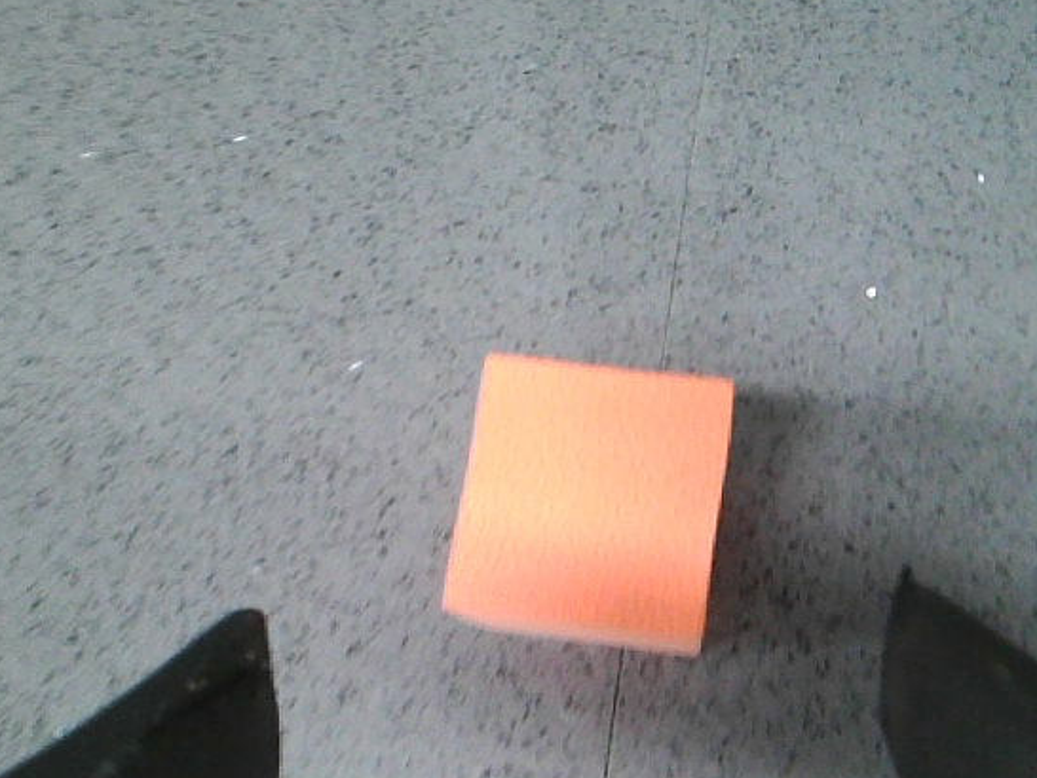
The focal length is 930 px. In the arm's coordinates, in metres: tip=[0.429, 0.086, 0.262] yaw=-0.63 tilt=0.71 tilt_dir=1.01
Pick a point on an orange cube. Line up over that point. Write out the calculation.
Orange cube: pixel (595, 465)
Spot straight below the gripper: (616, 711)
Gap right in the picture ≈ -0.002 m
Gap up in the picture ≈ 0.052 m
Picture right, in the arm's axes = (cos(yaw), sin(yaw)) = (cos(-0.63), sin(-0.63)) = (0.808, -0.589)
Picture up, in the arm's axes = (-sin(yaw), cos(yaw)) = (0.589, 0.808)
Move = gap right × picture right + gap up × picture up = -0.002 × (0.808, -0.589) + 0.052 × (0.589, 0.808) = (0.029, 0.043) m
Target = tip + move = (0.429, 0.086) + (0.029, 0.043) = (0.458, 0.129) m
Distance to move = √(0.029² + 0.043²) = 0.052 m
Lined up before moving (within 0.02 m)? 0.052 ≥ 0.02, so no
